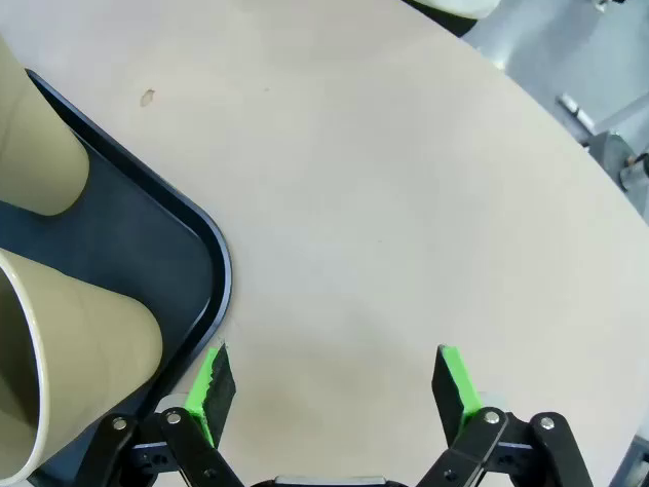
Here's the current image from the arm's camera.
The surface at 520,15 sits 154.6 centimetres from the camera.
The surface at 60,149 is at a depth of 19.4 centimetres.
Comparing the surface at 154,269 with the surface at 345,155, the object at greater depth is the surface at 345,155.
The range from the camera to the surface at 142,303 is 22.8 centimetres.
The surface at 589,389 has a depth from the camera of 26.3 centimetres.
